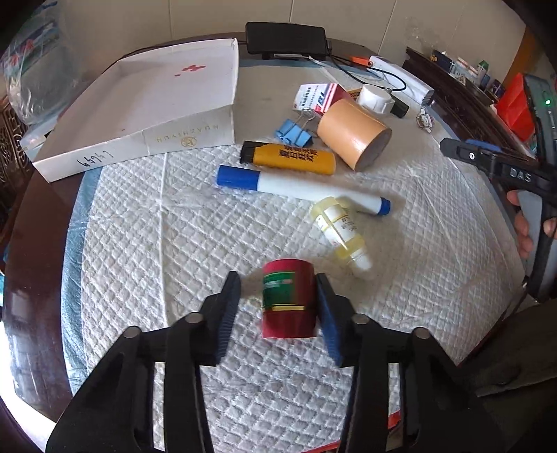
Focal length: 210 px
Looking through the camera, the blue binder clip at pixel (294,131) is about 16.4 cm away.
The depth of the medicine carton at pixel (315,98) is 15.6 cm.
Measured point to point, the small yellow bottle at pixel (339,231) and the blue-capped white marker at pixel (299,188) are 3.9 cm apart.
